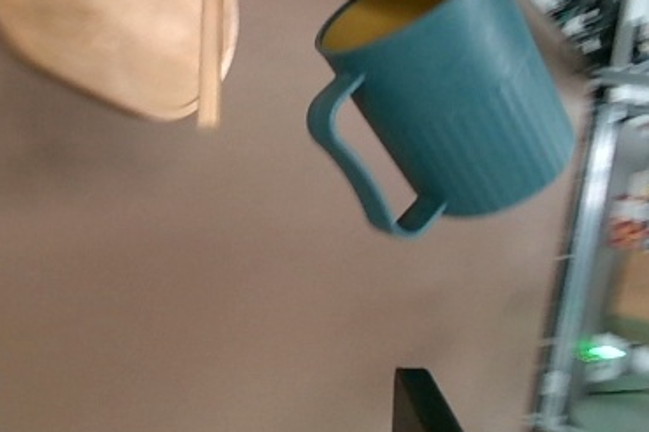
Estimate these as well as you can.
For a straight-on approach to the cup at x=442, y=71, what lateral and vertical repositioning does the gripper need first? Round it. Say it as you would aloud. right: nine centimetres, then up: seven centimetres
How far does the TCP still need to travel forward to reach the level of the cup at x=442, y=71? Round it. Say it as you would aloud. ten centimetres
